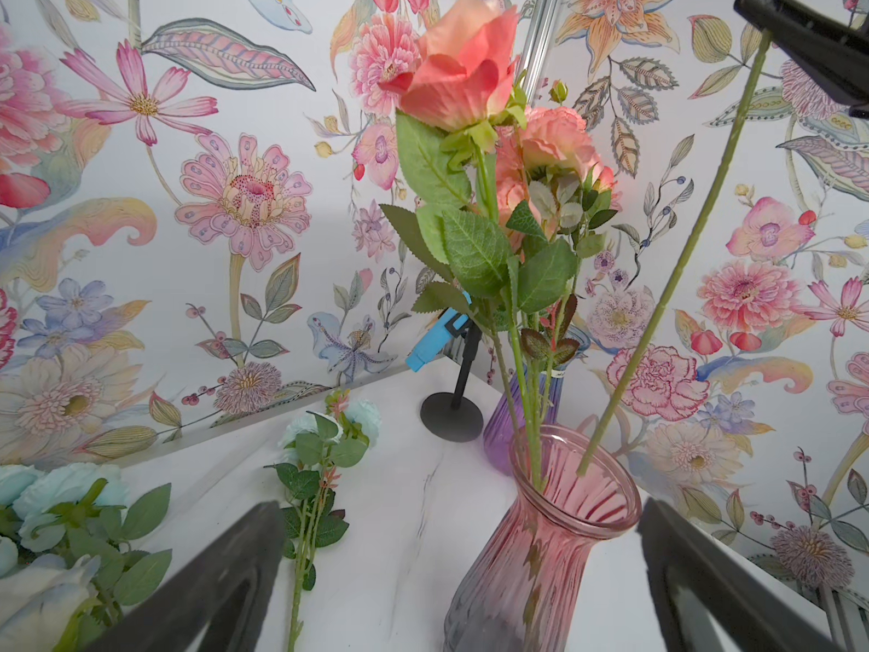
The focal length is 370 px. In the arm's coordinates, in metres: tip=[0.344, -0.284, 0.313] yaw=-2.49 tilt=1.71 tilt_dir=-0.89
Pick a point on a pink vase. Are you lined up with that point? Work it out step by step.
Pink vase: at (517, 593)
Where the gripper would land if it went straight down: below the picture
Gap right in the picture ≈ 0.091 m
Gap up in the picture ≈ 0.124 m
Picture right, in the arm's axes = (cos(yaw), sin(yaw)) = (cos(-2.49), sin(-2.49)) = (-0.795, -0.606)
Picture up, in the arm's axes = (-sin(yaw), cos(yaw)) = (0.606, -0.795)
Move = gap right × picture right + gap up × picture up = 0.091 × (-0.795, -0.606) + 0.124 × (0.606, -0.795) = (0.003, -0.154) m
New position = tip + move = (0.344, -0.284) + (0.003, -0.154) = (0.347, -0.438) m
Length of the move = √(0.003² + (-0.154)²) = 0.154 m
Lined up (within 0.02 m)? 0.154 ≥ 0.02, so no
